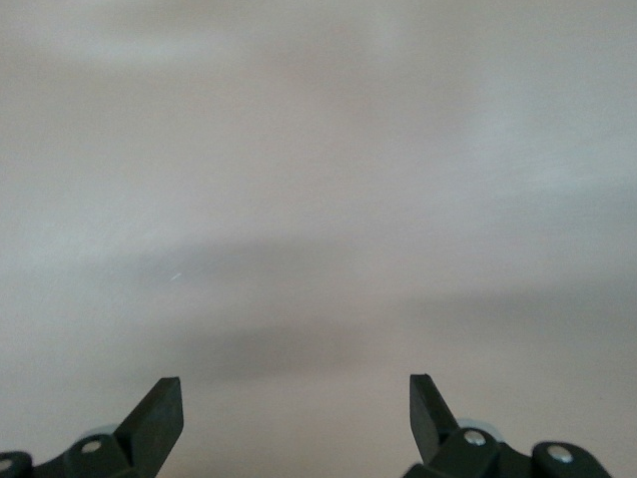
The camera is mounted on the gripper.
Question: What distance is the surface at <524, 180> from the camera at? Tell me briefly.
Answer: It's roughly 11.0 inches from the lens.

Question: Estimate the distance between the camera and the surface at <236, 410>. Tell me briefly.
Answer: 12.3 inches or so.

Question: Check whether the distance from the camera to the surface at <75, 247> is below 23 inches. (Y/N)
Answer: Y.

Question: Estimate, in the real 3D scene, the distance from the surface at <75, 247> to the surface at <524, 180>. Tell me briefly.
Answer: Just about 14.0 inches.

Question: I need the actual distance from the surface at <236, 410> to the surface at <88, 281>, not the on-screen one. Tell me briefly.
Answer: Straight line: 6.4 inches.

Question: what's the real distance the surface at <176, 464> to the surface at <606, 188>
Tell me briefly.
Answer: Somewhere around 15.6 inches.

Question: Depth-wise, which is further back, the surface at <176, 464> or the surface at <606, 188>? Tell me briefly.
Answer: The surface at <176, 464> is further away.

